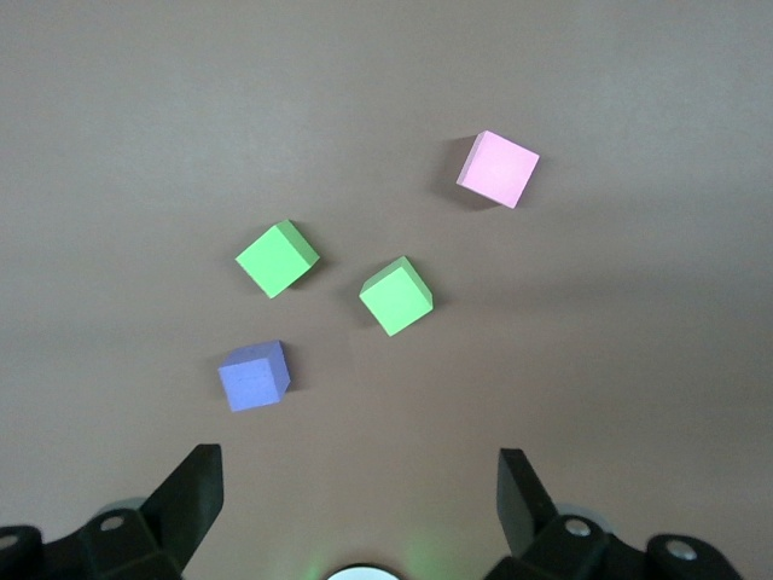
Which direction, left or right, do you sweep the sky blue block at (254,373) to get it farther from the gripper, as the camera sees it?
left

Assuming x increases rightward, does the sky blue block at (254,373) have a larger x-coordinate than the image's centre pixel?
no

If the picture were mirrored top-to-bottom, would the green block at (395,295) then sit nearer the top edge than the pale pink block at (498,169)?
yes

